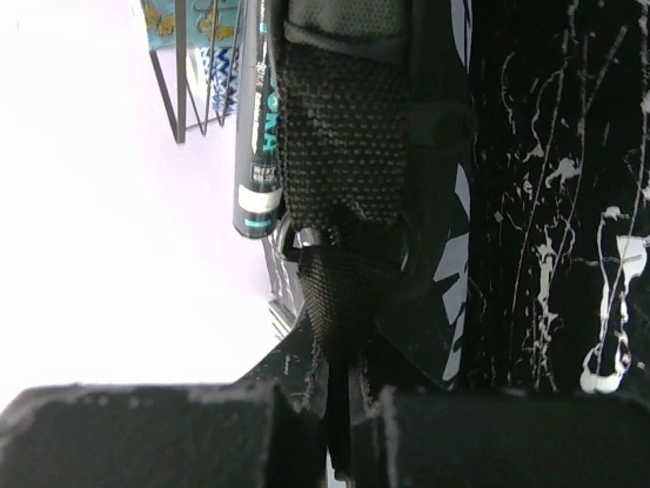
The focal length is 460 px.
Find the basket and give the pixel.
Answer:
(189, 40)

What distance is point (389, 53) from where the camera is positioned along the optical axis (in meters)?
0.080

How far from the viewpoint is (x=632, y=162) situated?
181mm

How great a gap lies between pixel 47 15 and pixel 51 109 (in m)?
0.130

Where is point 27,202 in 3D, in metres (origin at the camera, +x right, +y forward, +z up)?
(-0.455, 0.720, 0.063)

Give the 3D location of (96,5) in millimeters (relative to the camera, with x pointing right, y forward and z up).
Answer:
(-337, 690, 353)

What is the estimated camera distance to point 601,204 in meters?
0.199

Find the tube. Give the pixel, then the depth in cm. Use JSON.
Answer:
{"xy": [258, 134], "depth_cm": 49.2}

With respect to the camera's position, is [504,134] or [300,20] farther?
[504,134]

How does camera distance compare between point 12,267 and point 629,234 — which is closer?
point 629,234

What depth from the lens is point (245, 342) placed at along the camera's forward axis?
92.3 centimetres

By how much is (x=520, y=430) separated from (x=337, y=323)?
62mm

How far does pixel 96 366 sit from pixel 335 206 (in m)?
0.864

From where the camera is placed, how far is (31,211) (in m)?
0.724

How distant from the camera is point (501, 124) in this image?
0.242 m

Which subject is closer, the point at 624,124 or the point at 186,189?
the point at 624,124

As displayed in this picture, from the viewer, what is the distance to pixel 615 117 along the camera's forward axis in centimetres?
18.3

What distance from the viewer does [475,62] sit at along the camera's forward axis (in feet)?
0.812

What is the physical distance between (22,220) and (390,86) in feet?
2.620
